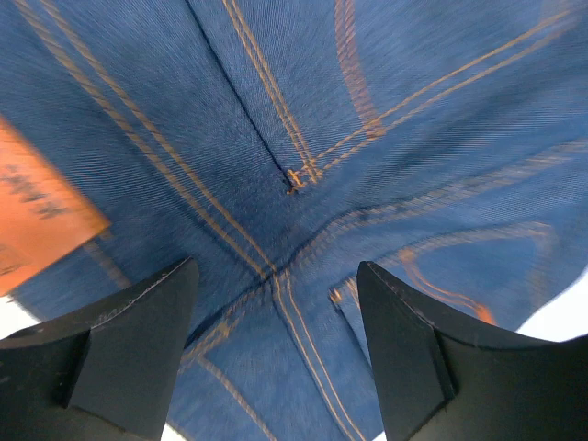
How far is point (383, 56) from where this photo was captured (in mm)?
163

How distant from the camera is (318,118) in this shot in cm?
16.8

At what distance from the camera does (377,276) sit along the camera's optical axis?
12.0cm

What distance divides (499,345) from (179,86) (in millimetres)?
134

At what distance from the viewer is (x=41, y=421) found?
0.062m

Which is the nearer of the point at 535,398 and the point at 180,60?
the point at 535,398

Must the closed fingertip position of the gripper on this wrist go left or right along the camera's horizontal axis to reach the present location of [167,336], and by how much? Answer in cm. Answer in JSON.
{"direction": "left", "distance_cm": 3.4}

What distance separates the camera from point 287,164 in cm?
17.1

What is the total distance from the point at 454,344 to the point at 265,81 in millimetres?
128

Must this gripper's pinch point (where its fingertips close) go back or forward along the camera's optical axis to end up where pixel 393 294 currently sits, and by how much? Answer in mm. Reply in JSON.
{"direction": "back", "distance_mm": 48}

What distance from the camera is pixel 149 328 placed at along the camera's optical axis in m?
0.102

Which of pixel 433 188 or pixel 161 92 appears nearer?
pixel 161 92

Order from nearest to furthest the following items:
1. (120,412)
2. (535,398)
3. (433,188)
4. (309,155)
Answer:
1. (535,398)
2. (120,412)
3. (309,155)
4. (433,188)

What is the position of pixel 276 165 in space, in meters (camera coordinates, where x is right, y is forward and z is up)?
(-0.007, 0.171, 0.029)

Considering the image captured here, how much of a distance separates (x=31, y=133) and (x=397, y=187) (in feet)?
0.546

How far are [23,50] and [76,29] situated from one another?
1.8 cm

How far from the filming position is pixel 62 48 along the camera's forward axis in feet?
0.390

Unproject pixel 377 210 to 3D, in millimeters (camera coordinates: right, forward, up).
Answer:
(48, 200, 9)

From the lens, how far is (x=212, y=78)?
0.144 m

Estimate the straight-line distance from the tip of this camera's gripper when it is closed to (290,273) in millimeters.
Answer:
40

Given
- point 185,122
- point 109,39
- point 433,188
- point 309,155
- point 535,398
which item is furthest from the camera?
point 433,188

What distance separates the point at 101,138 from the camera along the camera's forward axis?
5.29 inches

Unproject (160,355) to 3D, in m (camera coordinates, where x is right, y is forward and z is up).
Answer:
(-0.040, 0.110, -0.040)

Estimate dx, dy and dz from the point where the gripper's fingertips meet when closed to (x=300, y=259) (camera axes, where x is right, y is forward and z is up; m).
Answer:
(0.011, 0.041, -0.001)

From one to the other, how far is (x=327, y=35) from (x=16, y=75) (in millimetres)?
117

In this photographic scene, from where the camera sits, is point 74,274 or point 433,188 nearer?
point 74,274
